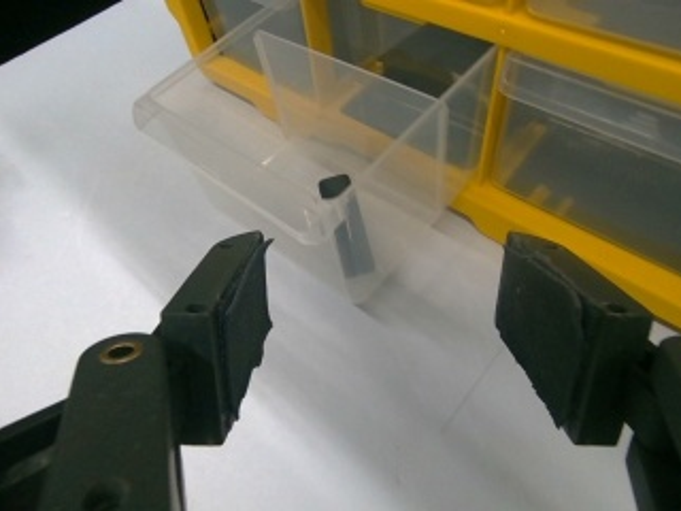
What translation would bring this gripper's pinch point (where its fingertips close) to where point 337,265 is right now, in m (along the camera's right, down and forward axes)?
(-0.012, -0.002, 0.088)

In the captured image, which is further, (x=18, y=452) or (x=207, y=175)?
(x=207, y=175)

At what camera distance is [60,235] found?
30.5 centimetres

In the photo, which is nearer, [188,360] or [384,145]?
[188,360]

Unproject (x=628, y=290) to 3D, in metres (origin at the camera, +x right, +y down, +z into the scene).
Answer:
(0.136, 0.017, 0.215)

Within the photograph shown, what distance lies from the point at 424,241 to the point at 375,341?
0.07 meters

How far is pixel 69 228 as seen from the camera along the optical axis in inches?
12.09

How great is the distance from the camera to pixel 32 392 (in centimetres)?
24.1

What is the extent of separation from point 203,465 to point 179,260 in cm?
12.1

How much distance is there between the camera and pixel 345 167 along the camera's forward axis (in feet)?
0.94

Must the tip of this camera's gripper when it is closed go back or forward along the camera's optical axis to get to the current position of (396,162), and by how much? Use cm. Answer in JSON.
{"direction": "forward", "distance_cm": 6.3}

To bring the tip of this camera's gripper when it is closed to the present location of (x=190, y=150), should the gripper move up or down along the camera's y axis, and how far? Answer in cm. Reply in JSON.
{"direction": "up", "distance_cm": 5.0}

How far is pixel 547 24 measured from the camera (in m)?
0.17

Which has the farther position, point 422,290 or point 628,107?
point 422,290

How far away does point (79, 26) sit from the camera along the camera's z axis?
470 millimetres

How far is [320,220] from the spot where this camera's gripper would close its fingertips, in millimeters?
52

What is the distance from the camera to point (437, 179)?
0.22 m

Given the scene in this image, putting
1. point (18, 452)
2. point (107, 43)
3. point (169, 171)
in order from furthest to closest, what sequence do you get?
point (107, 43)
point (169, 171)
point (18, 452)

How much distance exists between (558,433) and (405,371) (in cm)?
7.2

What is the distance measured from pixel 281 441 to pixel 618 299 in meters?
0.17

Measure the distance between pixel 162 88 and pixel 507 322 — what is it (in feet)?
0.61

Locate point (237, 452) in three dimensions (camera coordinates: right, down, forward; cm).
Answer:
(-4.7, 9.1, 21.3)

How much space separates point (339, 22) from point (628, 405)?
0.829 feet

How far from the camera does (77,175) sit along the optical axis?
1.106 feet

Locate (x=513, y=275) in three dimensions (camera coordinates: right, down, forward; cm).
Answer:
(3.8, 0.4, 10.0)

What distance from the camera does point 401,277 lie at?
0.26 meters

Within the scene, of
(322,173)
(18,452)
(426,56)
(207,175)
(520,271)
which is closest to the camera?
(18,452)
